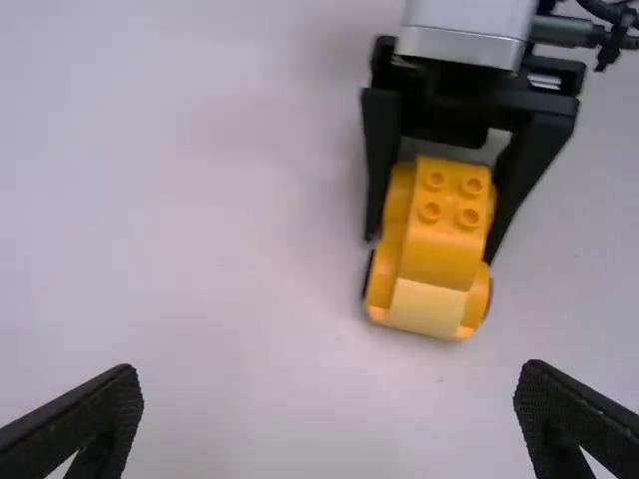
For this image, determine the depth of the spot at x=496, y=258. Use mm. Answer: About 224 millimetres
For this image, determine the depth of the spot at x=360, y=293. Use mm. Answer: About 214 millimetres
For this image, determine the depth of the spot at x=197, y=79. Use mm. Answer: About 285 millimetres
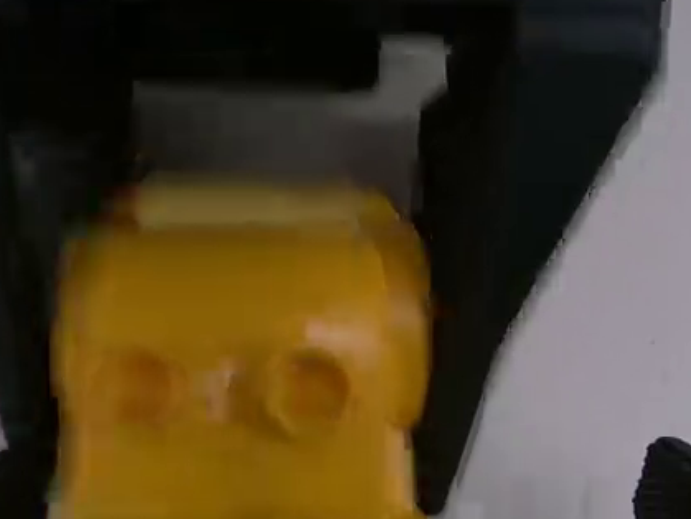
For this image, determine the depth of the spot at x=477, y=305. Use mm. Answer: About 88 millimetres
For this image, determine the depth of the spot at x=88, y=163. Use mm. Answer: About 108 millimetres
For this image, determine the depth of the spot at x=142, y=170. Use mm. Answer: About 138 millimetres
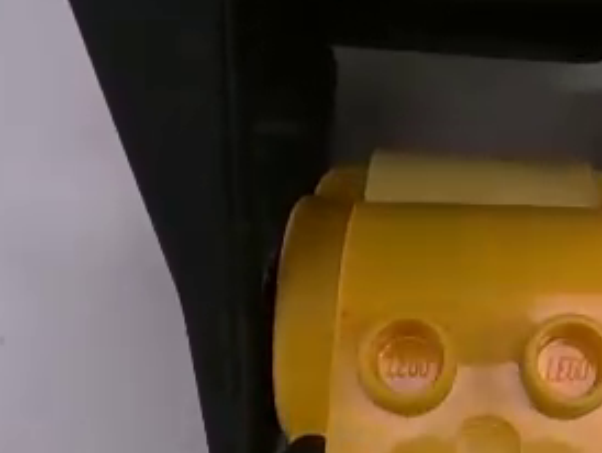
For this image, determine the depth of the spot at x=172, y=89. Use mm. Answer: About 99 millimetres
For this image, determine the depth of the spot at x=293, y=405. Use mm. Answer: About 98 millimetres
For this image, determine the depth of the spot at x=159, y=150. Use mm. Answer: About 103 millimetres
